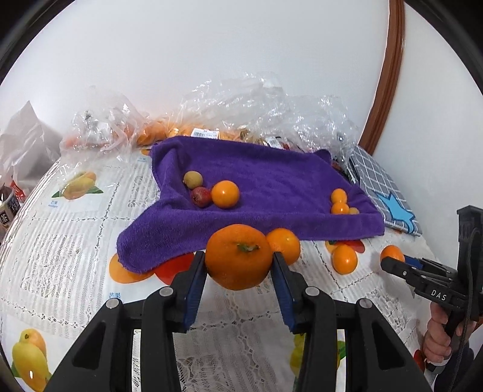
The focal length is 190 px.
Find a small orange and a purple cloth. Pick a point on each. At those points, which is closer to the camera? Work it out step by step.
Small orange: pixel (225, 194), depth ≈ 21.3 cm
Purple cloth: pixel (286, 188), depth ≈ 30.5 cm
Depths: 21.3 < 30.5
Closer: small orange
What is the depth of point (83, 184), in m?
0.196
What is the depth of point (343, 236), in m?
0.228
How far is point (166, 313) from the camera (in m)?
0.066
